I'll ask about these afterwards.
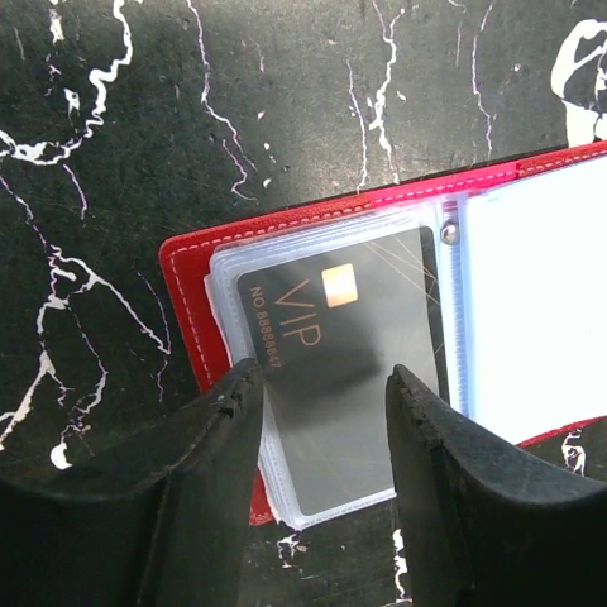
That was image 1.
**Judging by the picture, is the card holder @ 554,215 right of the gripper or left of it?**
right

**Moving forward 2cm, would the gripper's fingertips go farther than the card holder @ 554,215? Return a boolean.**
false

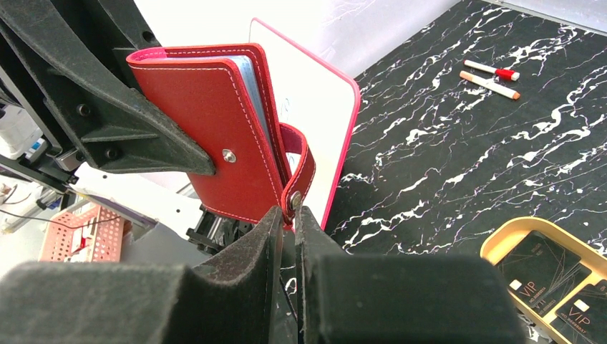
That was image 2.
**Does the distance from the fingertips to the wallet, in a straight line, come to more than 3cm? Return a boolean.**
true

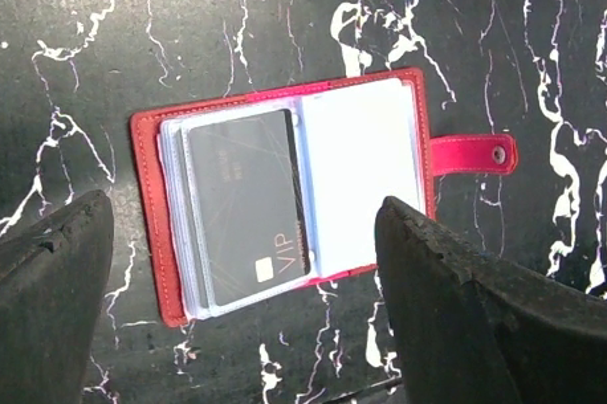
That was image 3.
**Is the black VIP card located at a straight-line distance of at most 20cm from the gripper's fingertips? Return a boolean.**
true

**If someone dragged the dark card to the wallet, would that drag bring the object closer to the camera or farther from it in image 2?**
closer

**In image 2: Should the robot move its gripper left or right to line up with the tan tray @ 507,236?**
right

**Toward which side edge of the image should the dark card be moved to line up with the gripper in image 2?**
left

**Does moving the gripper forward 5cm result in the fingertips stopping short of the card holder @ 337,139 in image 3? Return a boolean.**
true

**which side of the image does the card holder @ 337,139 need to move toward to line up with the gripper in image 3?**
left

